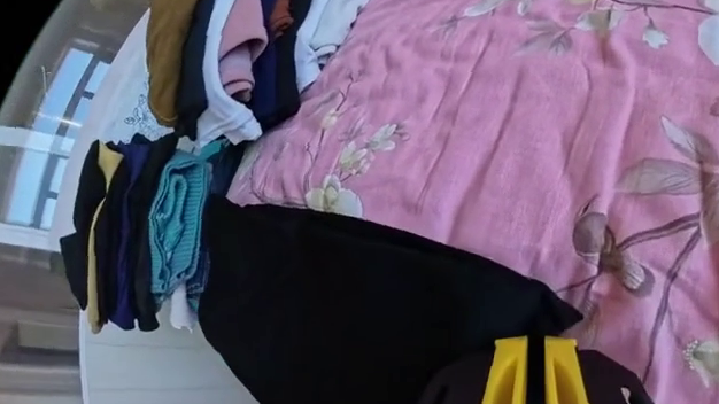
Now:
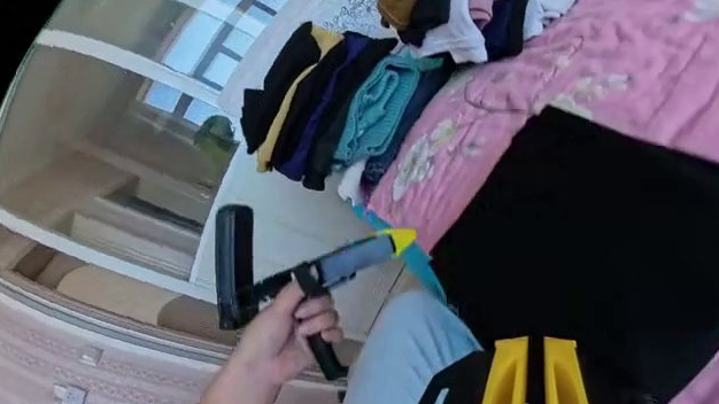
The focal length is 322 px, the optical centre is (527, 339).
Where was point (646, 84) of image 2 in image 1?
[417, 133]
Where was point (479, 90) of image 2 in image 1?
[263, 172]
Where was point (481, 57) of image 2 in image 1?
[255, 133]
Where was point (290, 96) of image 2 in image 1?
[92, 243]
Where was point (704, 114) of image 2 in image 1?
[492, 165]
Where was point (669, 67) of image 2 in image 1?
[445, 96]
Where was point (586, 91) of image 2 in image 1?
[350, 162]
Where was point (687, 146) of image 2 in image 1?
[472, 234]
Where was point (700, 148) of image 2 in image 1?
[489, 234]
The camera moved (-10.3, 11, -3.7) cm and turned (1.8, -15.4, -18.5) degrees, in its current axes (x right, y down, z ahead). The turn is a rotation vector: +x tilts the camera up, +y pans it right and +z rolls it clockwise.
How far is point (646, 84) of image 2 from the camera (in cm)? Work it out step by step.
Same point in image 1: (417, 133)
Lens distortion: too large to triangulate
Depth by eye ≈ 27.7 cm
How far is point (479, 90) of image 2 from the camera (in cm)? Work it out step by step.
Same point in image 1: (263, 172)
Lens distortion: too large to triangulate
Depth by eye ≈ 45.1 cm
